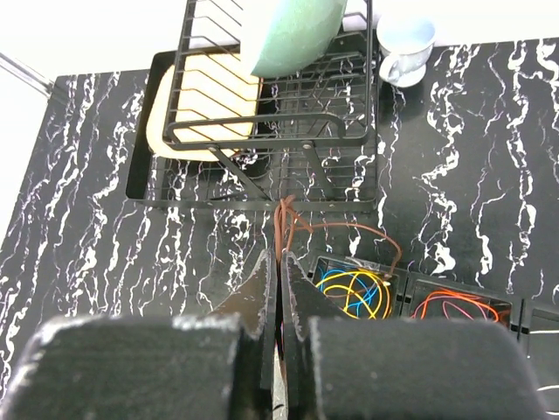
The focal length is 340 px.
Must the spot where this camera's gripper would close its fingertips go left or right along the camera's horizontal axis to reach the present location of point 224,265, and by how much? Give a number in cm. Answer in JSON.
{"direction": "left", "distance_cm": 9.5}

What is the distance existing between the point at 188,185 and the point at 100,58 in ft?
1.18

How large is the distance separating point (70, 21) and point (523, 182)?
0.80 metres

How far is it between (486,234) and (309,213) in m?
0.25

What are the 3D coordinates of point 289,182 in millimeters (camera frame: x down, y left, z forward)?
(-52, -11, 569)

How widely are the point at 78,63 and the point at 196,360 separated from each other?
89.6 cm

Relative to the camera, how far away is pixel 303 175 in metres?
0.56

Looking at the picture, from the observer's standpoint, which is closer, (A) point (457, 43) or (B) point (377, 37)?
(B) point (377, 37)

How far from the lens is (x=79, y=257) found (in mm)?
642

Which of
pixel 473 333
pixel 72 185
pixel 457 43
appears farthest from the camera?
pixel 72 185

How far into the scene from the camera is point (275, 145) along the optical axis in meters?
0.32

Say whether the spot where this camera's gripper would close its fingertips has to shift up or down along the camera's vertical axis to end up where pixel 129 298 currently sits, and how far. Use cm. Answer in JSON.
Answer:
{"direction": "down", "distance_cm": 12.8}

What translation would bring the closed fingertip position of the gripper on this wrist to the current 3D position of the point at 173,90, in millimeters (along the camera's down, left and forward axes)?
(-147, 112, 204)

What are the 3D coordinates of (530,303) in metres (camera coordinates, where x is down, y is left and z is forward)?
(0.097, -0.269, 0.367)

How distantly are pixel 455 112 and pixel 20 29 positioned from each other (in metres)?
0.81

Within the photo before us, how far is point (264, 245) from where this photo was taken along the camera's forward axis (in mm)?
551

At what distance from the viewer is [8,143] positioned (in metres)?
0.76

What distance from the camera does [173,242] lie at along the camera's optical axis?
0.60 metres

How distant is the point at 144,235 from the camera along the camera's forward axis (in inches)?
24.25

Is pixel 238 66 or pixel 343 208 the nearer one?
pixel 343 208

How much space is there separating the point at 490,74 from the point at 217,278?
53.7cm

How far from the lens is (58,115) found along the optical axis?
0.76 m

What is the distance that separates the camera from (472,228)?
0.48 m

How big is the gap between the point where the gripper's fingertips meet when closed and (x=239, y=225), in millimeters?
428

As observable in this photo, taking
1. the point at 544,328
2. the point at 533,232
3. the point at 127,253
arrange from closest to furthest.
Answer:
1. the point at 544,328
2. the point at 533,232
3. the point at 127,253

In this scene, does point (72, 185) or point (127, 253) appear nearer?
point (127, 253)

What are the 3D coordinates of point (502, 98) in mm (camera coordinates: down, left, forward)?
(-174, -333, 512)
